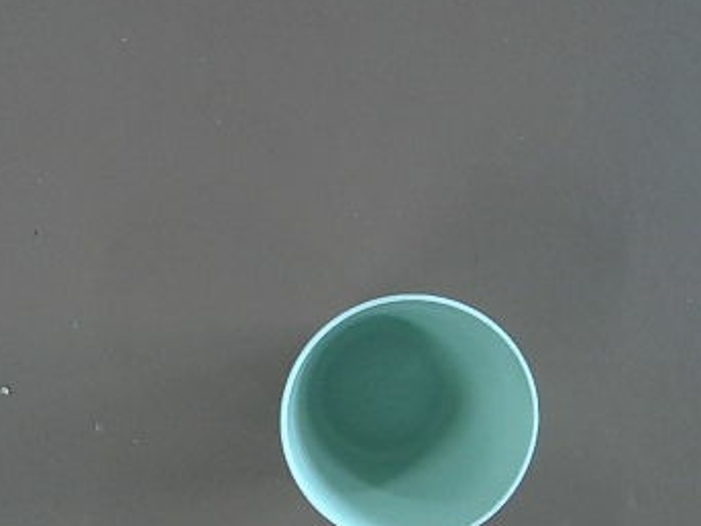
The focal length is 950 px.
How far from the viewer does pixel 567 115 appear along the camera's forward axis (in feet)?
1.21

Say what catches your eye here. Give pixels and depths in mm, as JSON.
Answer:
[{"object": "mint green cup", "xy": [408, 418], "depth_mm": 359}]

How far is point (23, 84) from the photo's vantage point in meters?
0.35

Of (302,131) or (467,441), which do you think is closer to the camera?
(467,441)

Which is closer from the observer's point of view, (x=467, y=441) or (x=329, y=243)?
(x=467, y=441)

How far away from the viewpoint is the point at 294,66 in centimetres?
36.1

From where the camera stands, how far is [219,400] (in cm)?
35.5

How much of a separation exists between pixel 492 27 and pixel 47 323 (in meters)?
0.20

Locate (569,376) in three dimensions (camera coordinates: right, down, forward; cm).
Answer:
(8.4, 4.4, 36.7)

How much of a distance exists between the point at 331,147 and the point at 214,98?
0.155 ft

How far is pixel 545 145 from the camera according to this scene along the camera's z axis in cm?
36.9

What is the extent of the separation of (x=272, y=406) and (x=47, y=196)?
0.12 meters

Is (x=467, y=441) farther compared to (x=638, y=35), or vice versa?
(x=638, y=35)

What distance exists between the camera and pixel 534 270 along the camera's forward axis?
367 millimetres

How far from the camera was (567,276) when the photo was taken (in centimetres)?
36.8

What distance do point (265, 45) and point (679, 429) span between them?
0.22m

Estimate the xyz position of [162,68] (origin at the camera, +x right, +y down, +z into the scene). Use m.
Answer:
(-0.071, -0.073, 0.357)

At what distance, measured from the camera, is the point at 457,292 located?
364 mm
